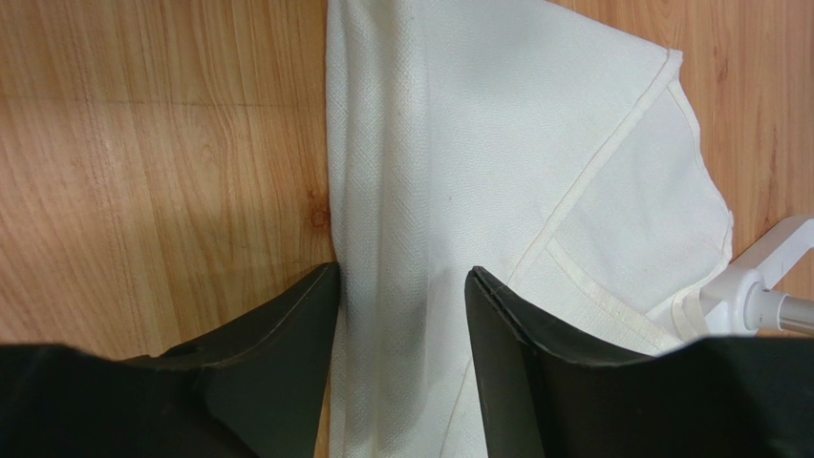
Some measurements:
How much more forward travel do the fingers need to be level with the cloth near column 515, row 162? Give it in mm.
~61mm

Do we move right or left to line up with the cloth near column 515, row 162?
right

